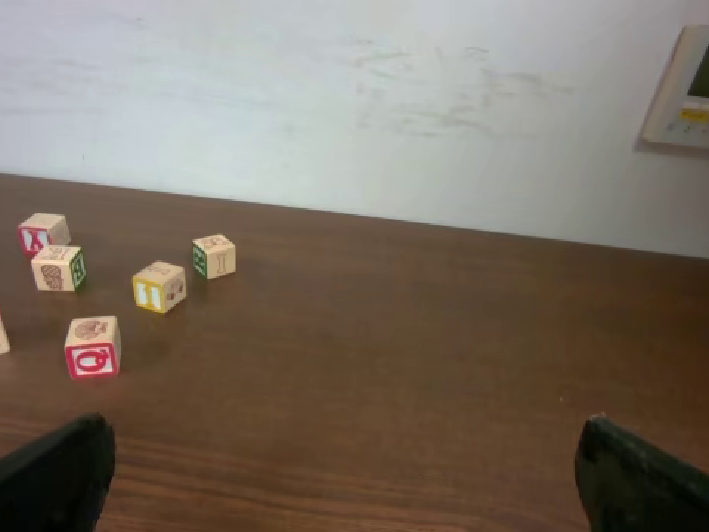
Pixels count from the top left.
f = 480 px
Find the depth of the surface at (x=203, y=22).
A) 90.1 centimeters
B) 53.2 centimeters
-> B
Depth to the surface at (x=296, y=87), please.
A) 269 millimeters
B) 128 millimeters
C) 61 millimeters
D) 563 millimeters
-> D
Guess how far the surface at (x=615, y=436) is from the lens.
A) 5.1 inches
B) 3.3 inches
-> B
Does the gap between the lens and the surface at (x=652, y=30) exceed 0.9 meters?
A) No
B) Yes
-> A
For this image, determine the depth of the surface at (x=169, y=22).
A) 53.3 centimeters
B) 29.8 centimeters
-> A
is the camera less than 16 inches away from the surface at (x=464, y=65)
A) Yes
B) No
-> B
